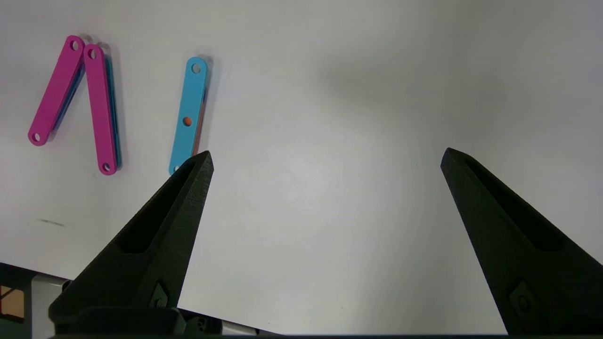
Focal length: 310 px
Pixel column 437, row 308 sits 30.5 centimeters from the camera.
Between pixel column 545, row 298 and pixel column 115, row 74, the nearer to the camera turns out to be pixel column 545, row 298.
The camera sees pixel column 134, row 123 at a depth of 31.5 centimeters.
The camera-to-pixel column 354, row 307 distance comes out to 32.0 centimeters.
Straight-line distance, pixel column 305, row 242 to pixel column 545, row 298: 25.0 centimeters.
